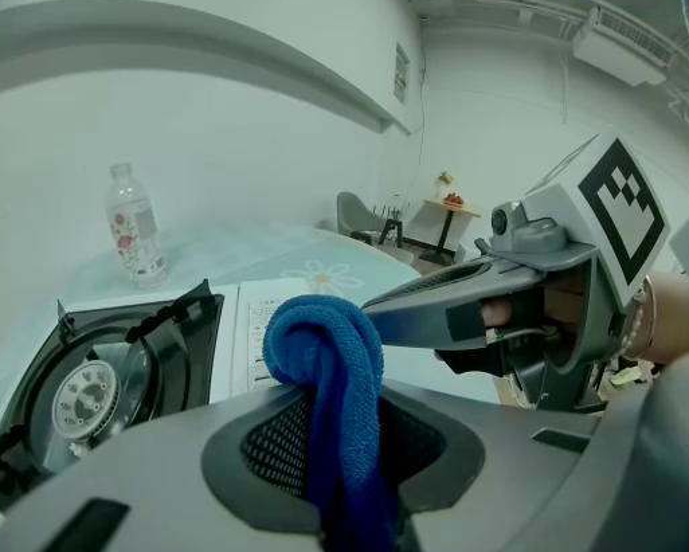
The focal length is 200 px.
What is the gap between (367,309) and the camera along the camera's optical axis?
0.427 ft

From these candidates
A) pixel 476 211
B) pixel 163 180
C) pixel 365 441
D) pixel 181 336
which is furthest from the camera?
pixel 476 211

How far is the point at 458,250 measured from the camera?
2.359 m

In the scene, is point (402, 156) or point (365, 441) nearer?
point (365, 441)

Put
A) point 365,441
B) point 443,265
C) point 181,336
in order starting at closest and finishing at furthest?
1. point 365,441
2. point 181,336
3. point 443,265

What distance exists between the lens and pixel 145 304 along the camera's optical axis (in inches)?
5.89

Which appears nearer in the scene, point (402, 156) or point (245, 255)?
point (245, 255)

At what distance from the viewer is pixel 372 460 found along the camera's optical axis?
0.200ft

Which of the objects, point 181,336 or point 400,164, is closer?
point 181,336

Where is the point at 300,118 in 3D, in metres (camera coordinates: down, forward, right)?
(-0.846, 0.921, -0.227)

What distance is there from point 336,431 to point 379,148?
7.347 feet

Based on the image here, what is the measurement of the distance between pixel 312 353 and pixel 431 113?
291.8 centimetres

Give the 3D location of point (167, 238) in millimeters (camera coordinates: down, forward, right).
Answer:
(-124, 508, -557)

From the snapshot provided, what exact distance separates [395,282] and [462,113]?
267.6 centimetres

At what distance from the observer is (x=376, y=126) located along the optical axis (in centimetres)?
165.5

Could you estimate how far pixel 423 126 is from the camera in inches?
81.53

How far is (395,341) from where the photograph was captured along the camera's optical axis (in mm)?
118

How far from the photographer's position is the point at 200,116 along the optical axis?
0.520 meters

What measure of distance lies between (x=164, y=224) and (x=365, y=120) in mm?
1663

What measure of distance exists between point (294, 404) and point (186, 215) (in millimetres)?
835

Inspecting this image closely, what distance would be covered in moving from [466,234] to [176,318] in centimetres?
281.6

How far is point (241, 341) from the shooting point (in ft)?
0.450

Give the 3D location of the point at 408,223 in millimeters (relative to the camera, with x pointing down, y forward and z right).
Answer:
(-704, 2636, 865)
